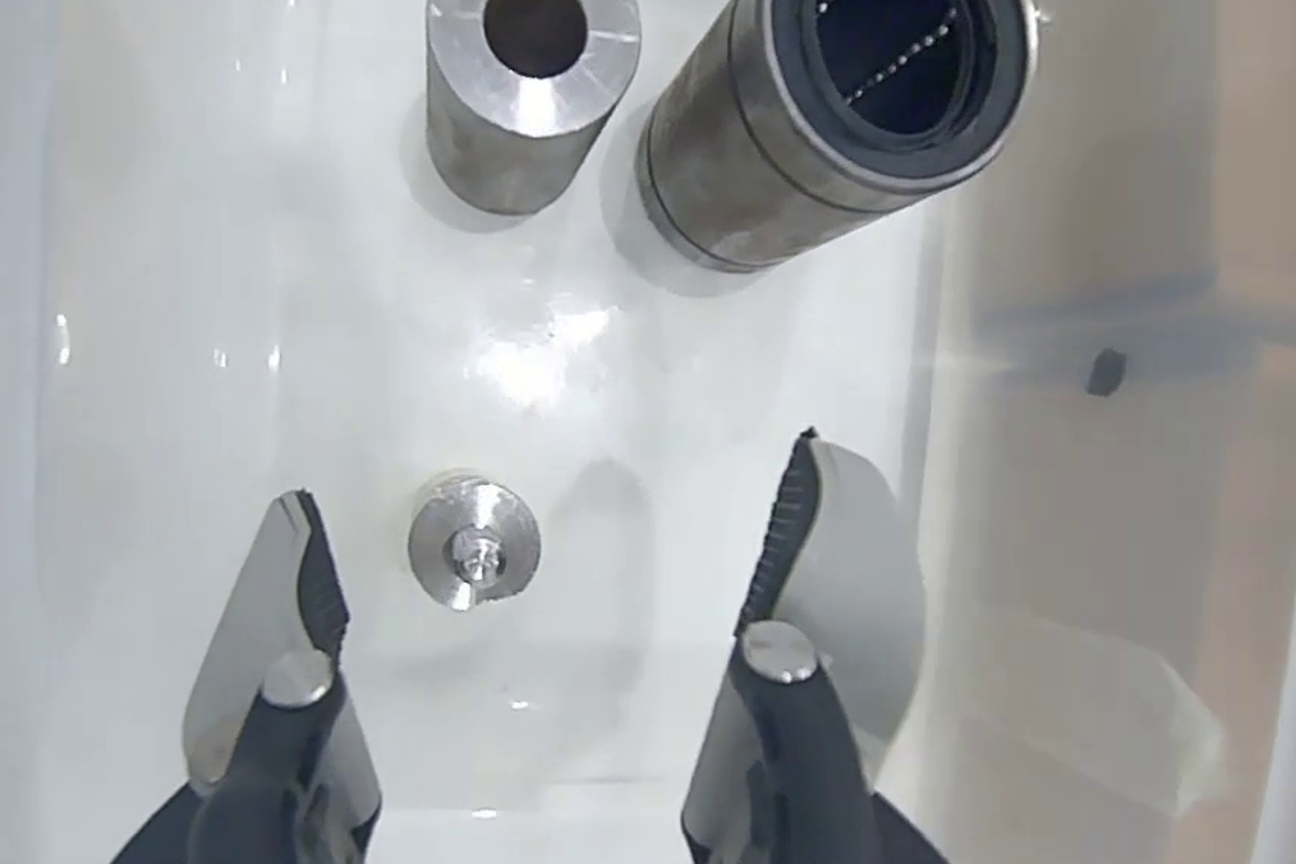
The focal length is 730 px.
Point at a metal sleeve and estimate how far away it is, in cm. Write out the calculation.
Location: (517, 82)
Edge pixels: (426, 66), (636, 66)
Size in pixels = 636 - 426 = 210 px
Real size: about 3.7 cm
Depth = focal length * real size / size in pixels = 730 * 3.7 / 210 = 12.9 cm
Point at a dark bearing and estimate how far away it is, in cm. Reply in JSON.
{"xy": [835, 95], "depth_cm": 11.2}
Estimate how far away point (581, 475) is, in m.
0.19
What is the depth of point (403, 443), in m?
0.18
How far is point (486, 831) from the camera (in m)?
0.19
